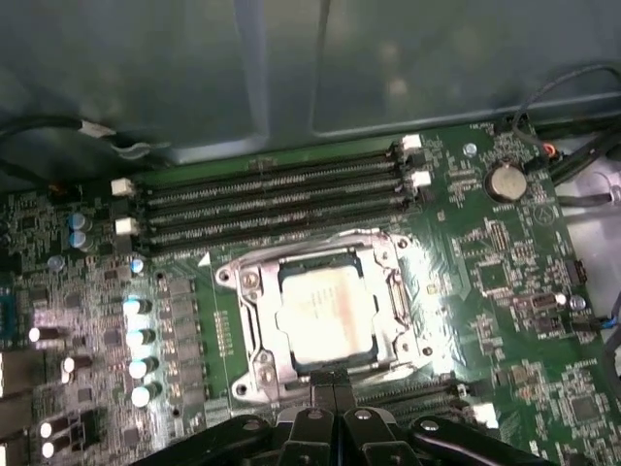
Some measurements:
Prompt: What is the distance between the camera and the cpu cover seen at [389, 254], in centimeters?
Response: 20 centimeters

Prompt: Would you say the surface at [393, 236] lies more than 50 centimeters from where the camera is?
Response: No

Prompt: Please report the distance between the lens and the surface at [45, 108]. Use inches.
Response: 6 inches

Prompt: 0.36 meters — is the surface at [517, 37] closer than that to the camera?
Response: Yes

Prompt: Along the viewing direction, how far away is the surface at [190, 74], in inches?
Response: 6 inches

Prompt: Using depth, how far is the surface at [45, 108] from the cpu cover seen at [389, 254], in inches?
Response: 6 inches

